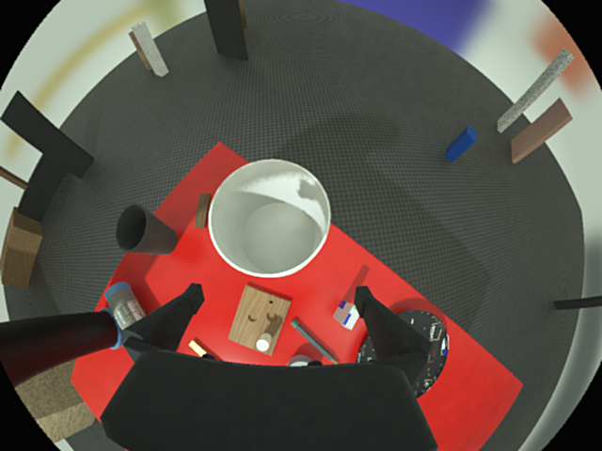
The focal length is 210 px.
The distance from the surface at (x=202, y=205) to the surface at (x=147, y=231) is 4.8 inches.
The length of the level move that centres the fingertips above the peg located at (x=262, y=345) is 3.5 inches.
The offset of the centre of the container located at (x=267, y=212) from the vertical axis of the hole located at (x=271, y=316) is 4.9 inches.
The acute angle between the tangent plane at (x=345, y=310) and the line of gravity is 1 deg.
